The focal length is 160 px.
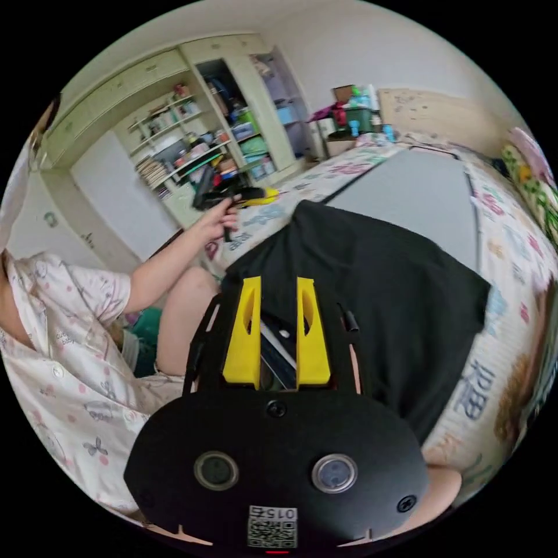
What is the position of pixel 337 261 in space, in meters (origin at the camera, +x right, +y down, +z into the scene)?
(0.133, -0.049, 0.346)

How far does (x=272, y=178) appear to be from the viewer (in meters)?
2.592

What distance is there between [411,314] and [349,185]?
61.7cm

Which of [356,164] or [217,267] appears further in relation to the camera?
[356,164]

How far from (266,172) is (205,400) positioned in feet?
10.646

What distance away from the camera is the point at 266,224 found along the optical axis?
63.7 centimetres

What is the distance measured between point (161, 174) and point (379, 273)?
273.5 cm

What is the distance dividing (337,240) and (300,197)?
1.382 ft

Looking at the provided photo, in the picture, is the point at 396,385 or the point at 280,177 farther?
the point at 280,177

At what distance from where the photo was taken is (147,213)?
2.210 meters

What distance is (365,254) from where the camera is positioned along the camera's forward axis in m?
0.332

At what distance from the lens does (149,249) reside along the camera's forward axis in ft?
8.326

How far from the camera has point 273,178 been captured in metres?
2.600

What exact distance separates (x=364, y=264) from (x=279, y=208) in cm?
51.3

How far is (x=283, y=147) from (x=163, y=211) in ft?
8.027

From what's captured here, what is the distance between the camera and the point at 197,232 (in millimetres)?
366

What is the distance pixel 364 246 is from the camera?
34.7cm

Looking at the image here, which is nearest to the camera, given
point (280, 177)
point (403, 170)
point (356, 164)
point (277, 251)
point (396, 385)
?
point (396, 385)

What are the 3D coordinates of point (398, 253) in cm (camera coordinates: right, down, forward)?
(26.9, -6.8, 30.4)

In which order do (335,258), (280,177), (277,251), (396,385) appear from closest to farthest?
(396,385) < (335,258) < (277,251) < (280,177)

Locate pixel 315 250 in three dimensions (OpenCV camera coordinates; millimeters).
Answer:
(97, -83, 395)

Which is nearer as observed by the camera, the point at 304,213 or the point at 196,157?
the point at 304,213

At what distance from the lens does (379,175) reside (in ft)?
1.942
